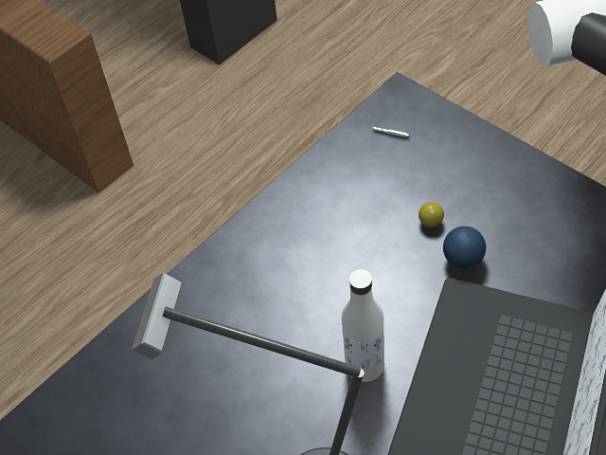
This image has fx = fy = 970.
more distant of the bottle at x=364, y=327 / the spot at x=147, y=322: bottle at x=364, y=327
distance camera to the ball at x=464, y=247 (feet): 5.0
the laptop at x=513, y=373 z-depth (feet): 4.7
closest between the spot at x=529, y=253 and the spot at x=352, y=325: spot at x=352, y=325
